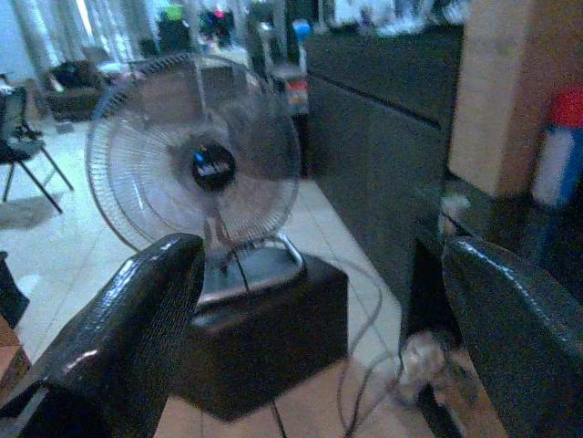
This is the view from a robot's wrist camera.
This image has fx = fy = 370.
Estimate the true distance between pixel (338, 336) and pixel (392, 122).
0.588 metres
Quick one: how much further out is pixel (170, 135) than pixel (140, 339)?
0.644 metres
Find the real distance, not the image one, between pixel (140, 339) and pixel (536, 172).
0.734 metres
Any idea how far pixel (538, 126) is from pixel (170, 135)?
0.647 metres
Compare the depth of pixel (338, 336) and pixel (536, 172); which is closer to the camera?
pixel (536, 172)
